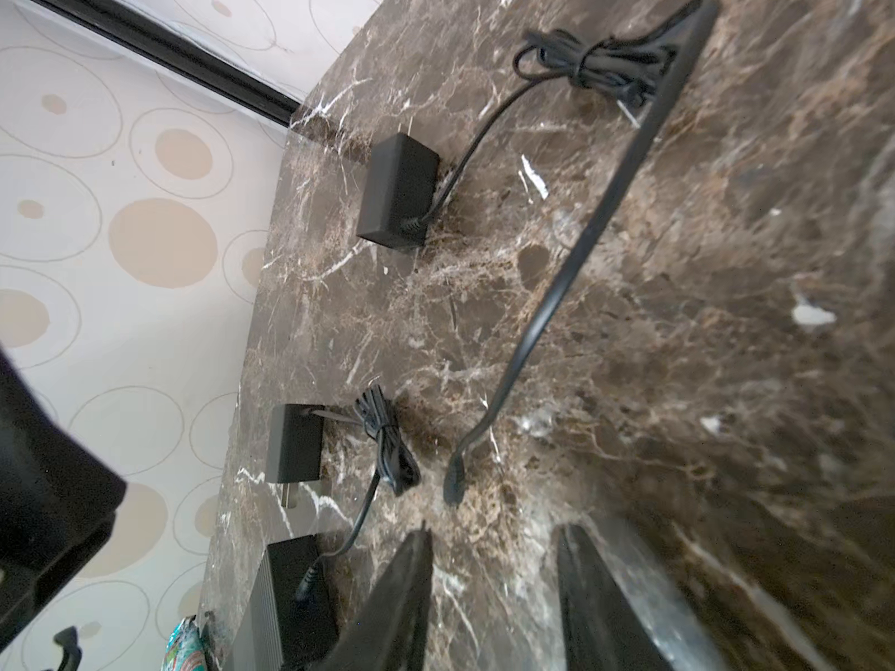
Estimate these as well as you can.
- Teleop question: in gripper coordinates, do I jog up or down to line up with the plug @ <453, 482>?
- Down.
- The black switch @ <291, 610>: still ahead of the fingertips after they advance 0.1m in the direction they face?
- No.
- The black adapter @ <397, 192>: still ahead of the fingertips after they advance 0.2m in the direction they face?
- No.
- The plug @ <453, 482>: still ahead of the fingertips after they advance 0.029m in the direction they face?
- Yes.
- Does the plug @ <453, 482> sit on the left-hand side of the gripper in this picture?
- Yes.
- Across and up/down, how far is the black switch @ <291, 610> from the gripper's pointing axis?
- Left 11.2cm, down 13.5cm.
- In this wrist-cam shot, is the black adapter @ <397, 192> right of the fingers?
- No.
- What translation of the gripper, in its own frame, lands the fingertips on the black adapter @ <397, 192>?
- Left 4.7cm, up 6.1cm, forward 13.8cm.
